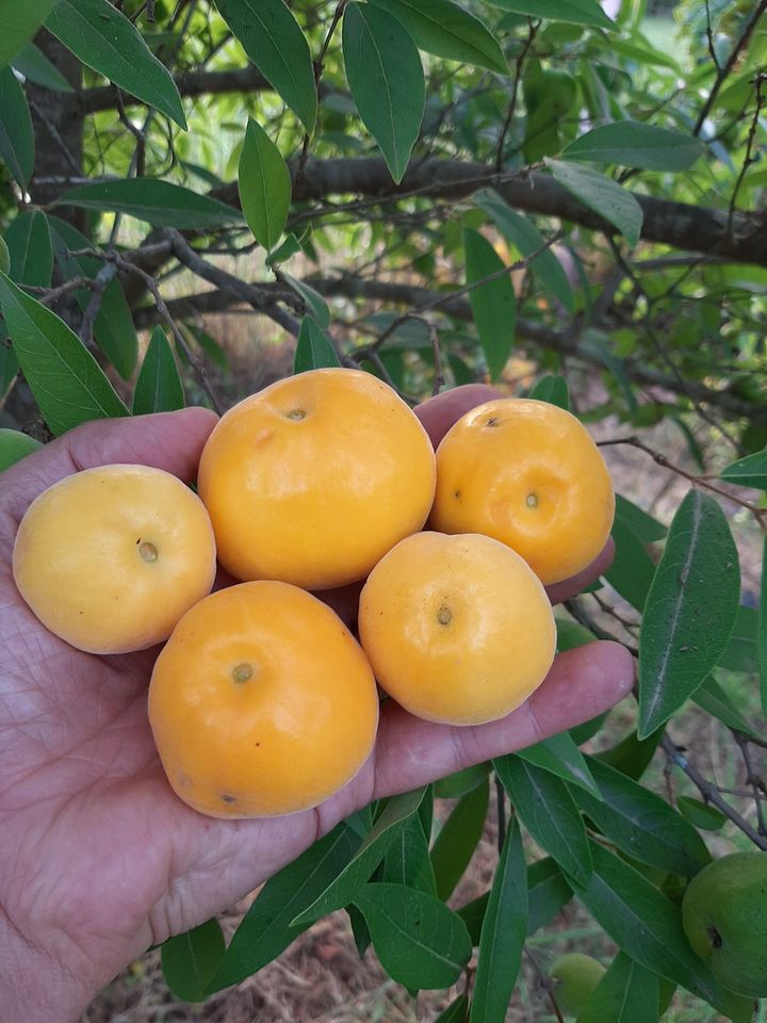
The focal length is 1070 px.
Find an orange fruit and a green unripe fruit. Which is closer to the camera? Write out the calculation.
Orange fruit: at (315, 480), depth ≈ 27.8 cm
Green unripe fruit: at (575, 980), depth ≈ 38.3 cm
Compare the depths: 27.8 < 38.3
Closer to the camera: orange fruit
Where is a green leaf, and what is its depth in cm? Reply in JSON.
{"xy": [686, 610], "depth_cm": 28.1}
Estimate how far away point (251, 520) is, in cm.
28.2
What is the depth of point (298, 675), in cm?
26.0
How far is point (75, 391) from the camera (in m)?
0.310
